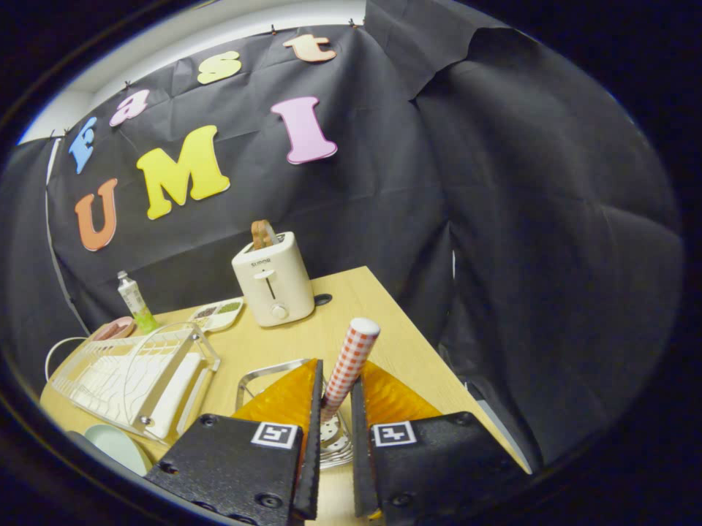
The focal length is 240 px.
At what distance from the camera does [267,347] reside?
1.187ft

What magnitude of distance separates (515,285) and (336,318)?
476 mm

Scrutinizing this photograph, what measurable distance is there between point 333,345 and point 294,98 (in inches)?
33.81

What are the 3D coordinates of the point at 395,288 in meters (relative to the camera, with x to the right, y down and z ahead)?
(0.157, 0.102, 0.822)

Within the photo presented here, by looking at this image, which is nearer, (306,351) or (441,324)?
(306,351)

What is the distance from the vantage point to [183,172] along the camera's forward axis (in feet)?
1.91

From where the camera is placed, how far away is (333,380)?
103 millimetres

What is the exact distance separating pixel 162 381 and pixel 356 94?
3.262 ft

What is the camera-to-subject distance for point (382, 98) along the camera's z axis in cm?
63.7

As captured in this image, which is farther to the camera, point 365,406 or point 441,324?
point 441,324

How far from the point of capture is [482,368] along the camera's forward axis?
71.8 centimetres

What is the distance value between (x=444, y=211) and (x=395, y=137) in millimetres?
342

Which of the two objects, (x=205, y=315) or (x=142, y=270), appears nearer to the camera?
(x=205, y=315)

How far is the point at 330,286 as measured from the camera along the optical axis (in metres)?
0.61

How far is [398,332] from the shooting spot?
33.2cm

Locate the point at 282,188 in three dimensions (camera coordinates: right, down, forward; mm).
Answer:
(-209, -268, 676)

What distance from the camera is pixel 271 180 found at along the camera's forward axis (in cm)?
66.3

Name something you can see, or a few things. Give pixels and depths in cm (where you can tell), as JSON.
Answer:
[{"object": "metal wire basket", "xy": [258, 374]}, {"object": "small divided tray", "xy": [218, 314], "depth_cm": 52.3}, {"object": "red-and-white checked handle", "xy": [352, 356], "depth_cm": 9.5}, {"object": "cream toaster", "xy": [273, 285], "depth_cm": 40.2}, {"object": "pale green plate", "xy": [115, 446]}, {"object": "green bottle", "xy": [134, 303]}]
